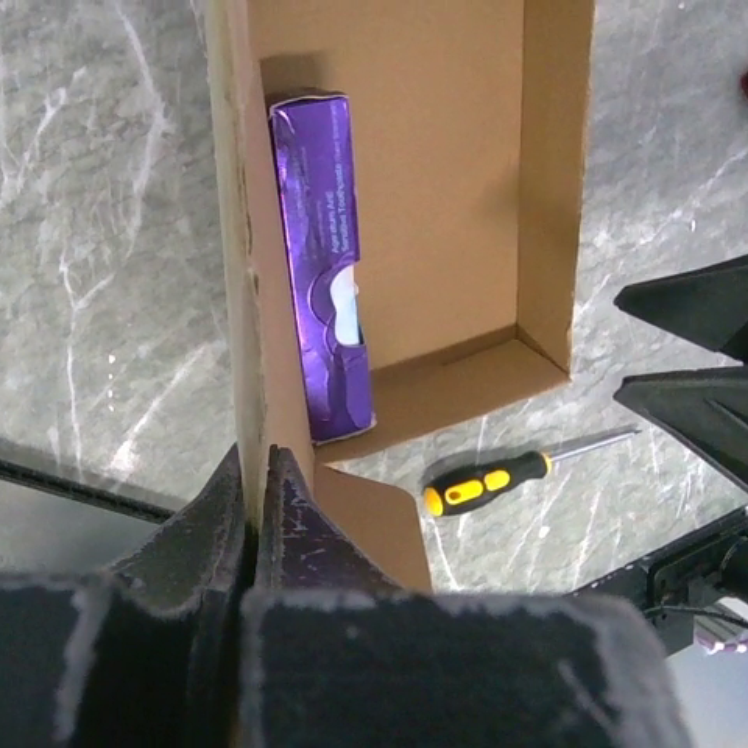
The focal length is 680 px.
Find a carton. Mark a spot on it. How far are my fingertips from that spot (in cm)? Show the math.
Where the fingertips would meet: pixel (266, 457), depth ≈ 14.9 cm
Carton: pixel (323, 267), depth ≈ 34.9 cm
Ahead = object depth - fingertip depth = 34.9 - 14.9 = 20.0 cm
Right of the fingertips ≈ 2.1 cm
Down from the fingertips ≈ -7.5 cm
Straight-line distance = √(ahead² + right² + down²) = √(20.0² + 2.1² + (-7.5)²) = 21.5 cm
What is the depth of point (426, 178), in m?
0.409
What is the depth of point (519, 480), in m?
0.493
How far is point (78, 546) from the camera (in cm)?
38.9
